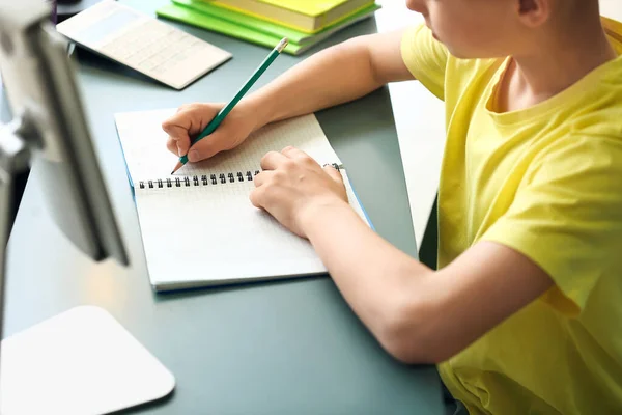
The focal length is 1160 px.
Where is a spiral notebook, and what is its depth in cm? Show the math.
Position in the image: (217, 205)
Endpoints: (132, 185), (368, 224)
Span in pixels = √((368 − 132)² + (224 − 185)²) = 239 px
Physical span ≈ 22.5 cm
Distance = focal length × physical span / span in pixels = 1160 × 22.5 / 239 = 109.2 cm
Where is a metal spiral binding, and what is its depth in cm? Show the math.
Position in the image: (196, 181)
Endpoints: (138, 185), (258, 173)
Span in pixels = √((258 − 138)² + (185 − 173)²) = 121 px
Physical span ≈ 11.7 cm
Distance = focal length × physical span / span in pixels = 1160 × 11.7 / 121 = 112.2 cm
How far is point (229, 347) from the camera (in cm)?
97.8
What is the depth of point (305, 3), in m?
1.386
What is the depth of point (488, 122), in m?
1.121
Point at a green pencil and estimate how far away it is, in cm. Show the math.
Position in the image: (235, 99)
Endpoints: (171, 173), (286, 37)
Span in pixels = √((286 − 171)² + (173 − 37)²) = 178 px
Physical span ≈ 17.9 cm
Distance = focal length × physical span / span in pixels = 1160 × 17.9 / 178 = 116.7 cm
